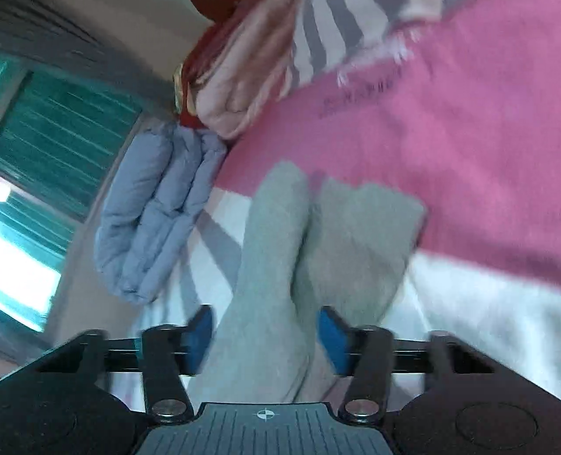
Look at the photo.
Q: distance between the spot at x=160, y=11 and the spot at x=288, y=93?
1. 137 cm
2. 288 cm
1
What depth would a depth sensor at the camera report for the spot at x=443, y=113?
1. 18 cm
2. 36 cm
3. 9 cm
1
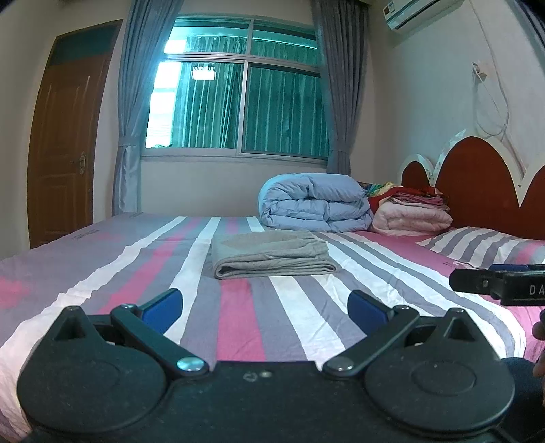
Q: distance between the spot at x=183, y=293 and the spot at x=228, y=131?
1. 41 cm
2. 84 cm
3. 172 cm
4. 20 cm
3
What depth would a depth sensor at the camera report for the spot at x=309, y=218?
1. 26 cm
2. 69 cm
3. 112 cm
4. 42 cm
3
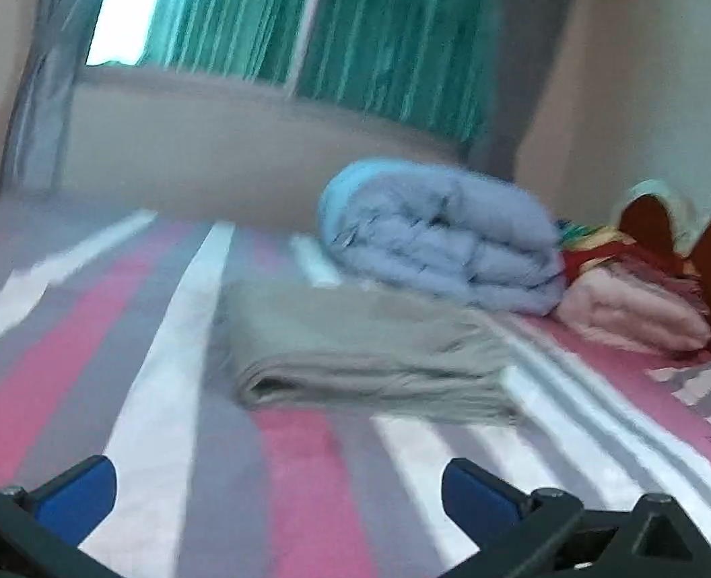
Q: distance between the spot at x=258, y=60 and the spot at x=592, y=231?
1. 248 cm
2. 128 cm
2
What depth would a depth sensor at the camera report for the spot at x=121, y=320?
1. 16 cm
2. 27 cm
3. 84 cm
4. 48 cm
4
